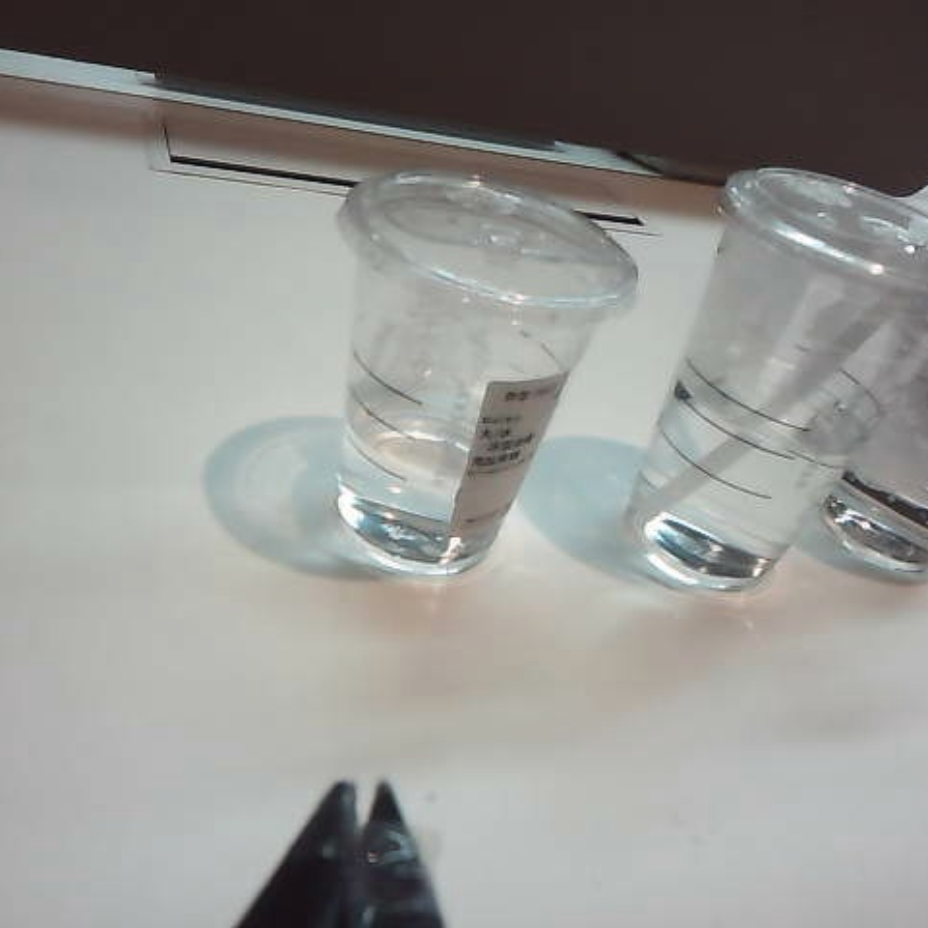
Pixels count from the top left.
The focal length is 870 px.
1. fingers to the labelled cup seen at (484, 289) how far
7.0 inches.
